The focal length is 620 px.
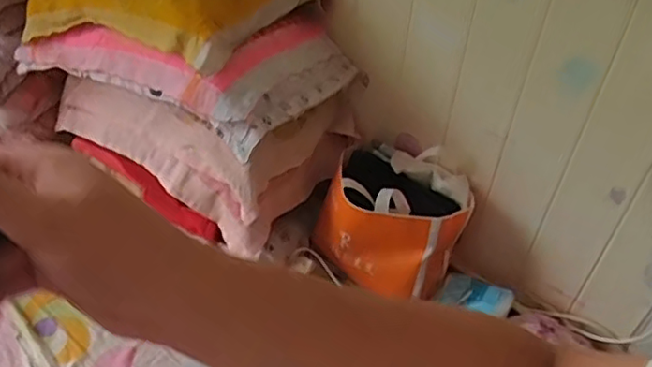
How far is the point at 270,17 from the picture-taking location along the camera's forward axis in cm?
107.3

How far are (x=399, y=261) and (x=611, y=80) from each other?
442 mm

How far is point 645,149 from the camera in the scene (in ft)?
3.366

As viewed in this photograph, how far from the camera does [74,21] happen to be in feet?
3.714

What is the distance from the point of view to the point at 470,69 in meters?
1.207

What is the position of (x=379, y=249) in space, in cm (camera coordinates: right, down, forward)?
(9.4, 11.5, 107.5)

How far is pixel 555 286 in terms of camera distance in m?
1.183

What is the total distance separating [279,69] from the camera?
103.4cm

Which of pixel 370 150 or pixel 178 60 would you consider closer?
pixel 178 60

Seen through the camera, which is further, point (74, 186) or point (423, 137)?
point (423, 137)

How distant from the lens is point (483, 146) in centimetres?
136.6

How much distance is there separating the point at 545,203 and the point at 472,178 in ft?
0.463

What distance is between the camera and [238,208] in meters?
1.105

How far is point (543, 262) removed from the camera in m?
1.176

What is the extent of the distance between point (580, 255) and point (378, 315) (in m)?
0.943

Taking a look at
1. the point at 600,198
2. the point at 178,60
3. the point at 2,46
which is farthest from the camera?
the point at 2,46

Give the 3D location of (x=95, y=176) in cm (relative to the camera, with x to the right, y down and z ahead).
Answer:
(-10.3, -0.3, 27.5)

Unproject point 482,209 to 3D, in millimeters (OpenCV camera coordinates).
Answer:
(296, 49, 1159)

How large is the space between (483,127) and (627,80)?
1.363ft

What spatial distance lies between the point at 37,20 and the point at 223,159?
0.474m

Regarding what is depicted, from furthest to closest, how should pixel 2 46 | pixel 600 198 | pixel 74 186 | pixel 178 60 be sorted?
pixel 2 46
pixel 600 198
pixel 178 60
pixel 74 186

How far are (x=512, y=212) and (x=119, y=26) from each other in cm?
77.8
